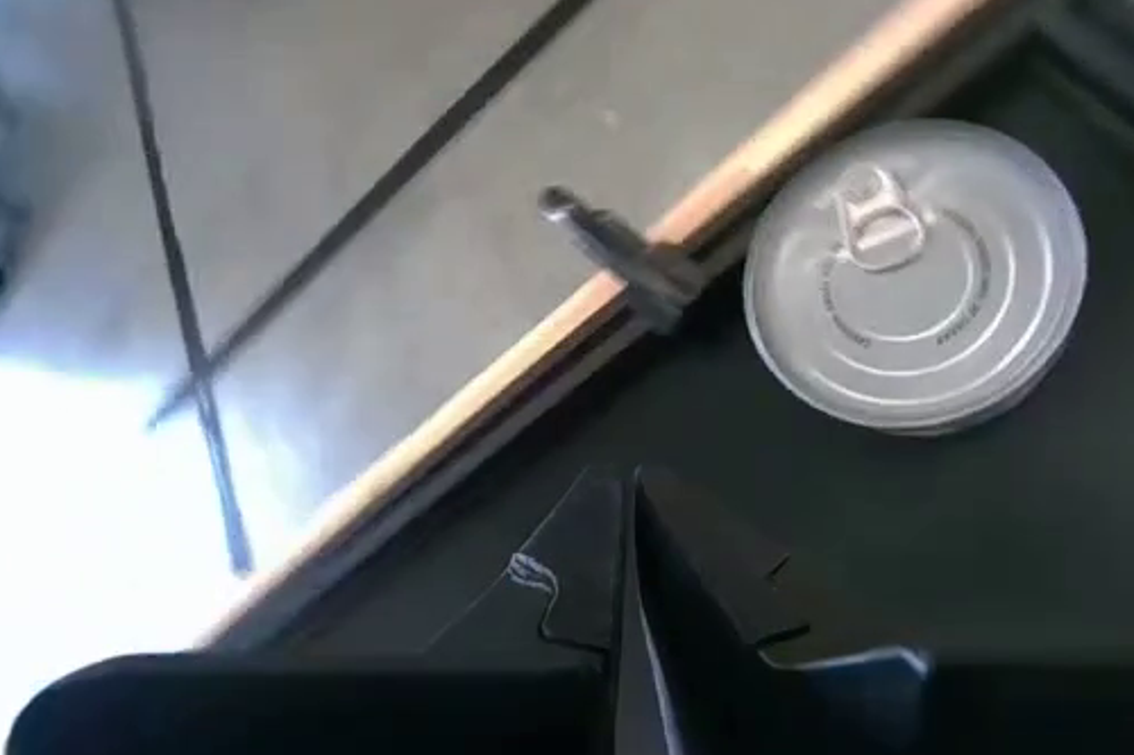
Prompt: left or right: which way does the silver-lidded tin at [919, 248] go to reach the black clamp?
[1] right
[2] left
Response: 2

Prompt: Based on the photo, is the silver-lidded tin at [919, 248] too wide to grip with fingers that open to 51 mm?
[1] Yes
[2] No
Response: 1

